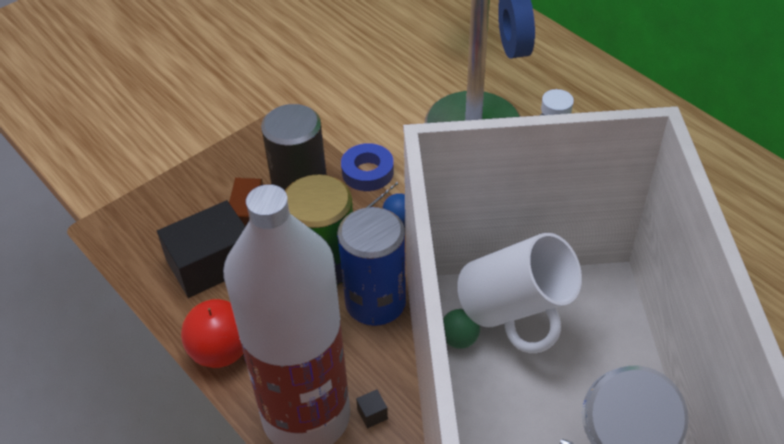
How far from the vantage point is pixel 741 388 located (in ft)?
2.413

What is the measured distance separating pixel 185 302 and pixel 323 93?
36.9 cm

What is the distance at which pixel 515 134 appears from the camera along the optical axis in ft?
2.840

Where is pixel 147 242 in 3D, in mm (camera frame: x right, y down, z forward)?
(-282, 24, 1063)

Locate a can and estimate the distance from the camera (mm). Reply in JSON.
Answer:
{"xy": [373, 265], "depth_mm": 898}

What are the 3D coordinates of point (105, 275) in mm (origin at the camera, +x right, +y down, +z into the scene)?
(-321, 60, 1033)

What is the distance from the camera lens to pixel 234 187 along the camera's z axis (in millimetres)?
1094

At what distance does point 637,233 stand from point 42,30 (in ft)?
2.936

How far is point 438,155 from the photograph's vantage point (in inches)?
34.61

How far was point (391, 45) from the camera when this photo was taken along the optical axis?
129.5 centimetres

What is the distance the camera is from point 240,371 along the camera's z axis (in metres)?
0.945

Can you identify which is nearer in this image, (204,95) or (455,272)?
(455,272)

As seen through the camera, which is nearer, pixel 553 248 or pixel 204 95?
pixel 553 248

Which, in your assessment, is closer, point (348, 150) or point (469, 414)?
point (469, 414)

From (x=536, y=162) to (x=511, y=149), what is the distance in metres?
0.033

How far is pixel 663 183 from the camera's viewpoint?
2.923 feet

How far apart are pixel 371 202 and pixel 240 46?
35.7cm

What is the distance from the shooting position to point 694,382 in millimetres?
843
